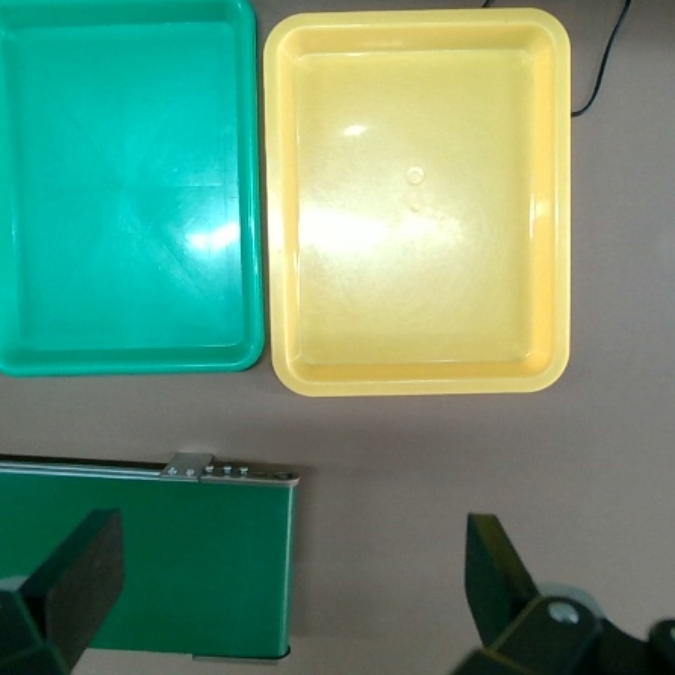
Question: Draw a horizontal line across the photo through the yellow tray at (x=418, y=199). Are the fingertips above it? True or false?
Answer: False.

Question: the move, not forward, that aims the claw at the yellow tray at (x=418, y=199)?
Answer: 0.088 m right and 0.121 m up in the gripper's own frame.

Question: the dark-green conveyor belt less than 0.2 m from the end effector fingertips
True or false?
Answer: false

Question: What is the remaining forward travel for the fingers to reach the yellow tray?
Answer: Estimated 0.389 m.

